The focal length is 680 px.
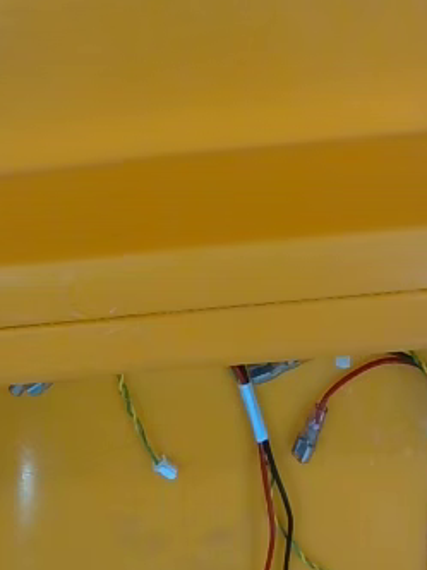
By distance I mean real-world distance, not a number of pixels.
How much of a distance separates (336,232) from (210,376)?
10.2cm

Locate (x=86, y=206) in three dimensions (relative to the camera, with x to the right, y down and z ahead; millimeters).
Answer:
(-33, -21, 177)

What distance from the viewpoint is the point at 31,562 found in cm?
27.1

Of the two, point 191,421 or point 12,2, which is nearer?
point 12,2

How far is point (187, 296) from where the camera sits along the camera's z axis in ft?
0.501

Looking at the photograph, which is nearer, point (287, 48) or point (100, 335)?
point (100, 335)

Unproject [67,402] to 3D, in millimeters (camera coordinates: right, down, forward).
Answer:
(-52, 42, 240)

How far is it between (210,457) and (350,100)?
0.136m

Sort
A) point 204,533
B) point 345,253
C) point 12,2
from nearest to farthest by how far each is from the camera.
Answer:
point 345,253
point 12,2
point 204,533

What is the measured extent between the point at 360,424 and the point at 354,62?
0.127 metres

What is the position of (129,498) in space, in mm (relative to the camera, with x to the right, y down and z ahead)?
(-32, 81, 258)

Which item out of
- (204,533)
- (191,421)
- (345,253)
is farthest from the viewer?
(204,533)

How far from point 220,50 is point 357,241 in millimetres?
76

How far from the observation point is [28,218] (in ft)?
0.570

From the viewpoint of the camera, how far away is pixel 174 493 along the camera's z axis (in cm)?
25.8

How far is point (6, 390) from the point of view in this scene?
0.778 feet

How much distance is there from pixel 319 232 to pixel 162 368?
0.048m

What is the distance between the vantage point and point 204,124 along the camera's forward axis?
7.84 inches

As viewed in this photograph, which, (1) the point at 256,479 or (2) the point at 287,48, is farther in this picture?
(1) the point at 256,479

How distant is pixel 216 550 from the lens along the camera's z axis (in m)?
0.271

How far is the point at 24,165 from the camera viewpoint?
0.665 ft

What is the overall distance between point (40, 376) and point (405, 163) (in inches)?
4.32

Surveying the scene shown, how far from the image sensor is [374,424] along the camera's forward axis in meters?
0.247
